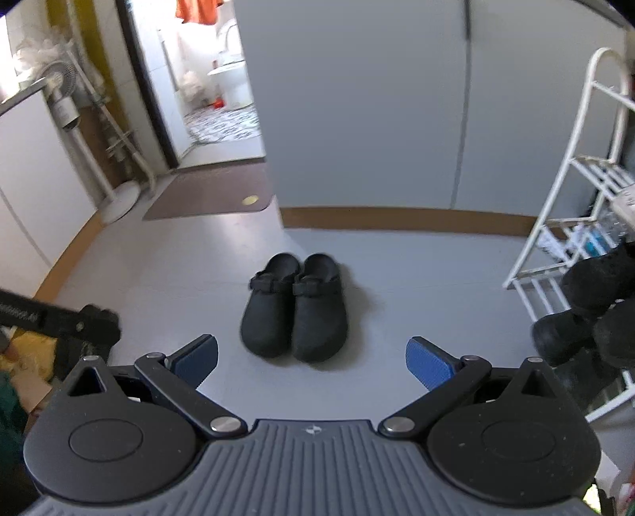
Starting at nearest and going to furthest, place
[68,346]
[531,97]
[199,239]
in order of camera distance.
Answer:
[531,97]
[68,346]
[199,239]

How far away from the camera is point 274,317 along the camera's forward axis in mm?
623

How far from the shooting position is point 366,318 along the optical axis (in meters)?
0.67

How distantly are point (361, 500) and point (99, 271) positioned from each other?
1241 mm

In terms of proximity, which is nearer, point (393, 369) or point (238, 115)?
point (393, 369)

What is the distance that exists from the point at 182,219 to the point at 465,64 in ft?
3.49

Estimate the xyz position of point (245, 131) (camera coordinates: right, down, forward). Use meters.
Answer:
(-0.449, -0.884, 1.679)

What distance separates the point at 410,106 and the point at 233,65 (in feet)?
7.26

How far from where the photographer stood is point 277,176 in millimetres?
771

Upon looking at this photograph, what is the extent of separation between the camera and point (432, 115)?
569 mm

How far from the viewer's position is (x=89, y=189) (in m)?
1.09

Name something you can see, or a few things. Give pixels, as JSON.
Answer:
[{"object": "standing fan", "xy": [67, 108]}]

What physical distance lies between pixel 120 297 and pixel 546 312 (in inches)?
49.61

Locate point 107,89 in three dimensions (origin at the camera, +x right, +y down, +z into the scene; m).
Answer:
(-1.034, -0.902, 0.967)

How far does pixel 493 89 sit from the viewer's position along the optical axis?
18.87 inches

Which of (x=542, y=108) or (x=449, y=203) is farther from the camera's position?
(x=449, y=203)

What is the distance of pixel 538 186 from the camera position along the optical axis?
24.47 inches

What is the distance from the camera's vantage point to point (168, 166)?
1.35 meters
